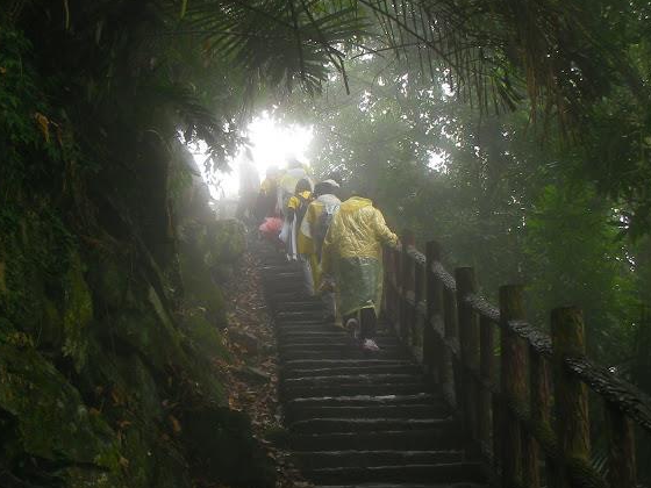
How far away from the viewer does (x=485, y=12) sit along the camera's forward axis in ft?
13.2

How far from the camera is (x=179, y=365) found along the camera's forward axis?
5.64 metres

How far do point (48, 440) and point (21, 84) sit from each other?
74.2 inches

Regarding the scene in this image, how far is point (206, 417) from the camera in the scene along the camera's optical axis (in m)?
5.29

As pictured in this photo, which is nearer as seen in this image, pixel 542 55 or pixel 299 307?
pixel 542 55

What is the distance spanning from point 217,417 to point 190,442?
0.26 meters

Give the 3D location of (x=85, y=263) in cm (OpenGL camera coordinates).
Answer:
(-159, -13, -480)

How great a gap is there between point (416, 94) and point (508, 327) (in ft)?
30.3

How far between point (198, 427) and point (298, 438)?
1260 mm

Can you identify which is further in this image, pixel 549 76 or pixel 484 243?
pixel 484 243

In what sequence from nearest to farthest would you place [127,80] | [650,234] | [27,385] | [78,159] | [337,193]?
[27,385] < [78,159] < [127,80] < [650,234] < [337,193]

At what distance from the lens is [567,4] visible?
3984 millimetres

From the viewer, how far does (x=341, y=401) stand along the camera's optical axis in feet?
22.9

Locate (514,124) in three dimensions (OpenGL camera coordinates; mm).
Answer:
(2615, 1649, -10105)

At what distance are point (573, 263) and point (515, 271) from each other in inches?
128

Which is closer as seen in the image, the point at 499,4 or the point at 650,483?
the point at 499,4

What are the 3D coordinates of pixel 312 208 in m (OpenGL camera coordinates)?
(-0.18, 0.47, -9.66)

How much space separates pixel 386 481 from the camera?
5678 mm

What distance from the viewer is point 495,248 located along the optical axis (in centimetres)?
1101

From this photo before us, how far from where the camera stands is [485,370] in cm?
570

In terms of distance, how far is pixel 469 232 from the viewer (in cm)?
1131

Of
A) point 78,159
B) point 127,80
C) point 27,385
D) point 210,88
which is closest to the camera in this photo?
point 27,385

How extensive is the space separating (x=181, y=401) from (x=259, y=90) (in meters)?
5.59
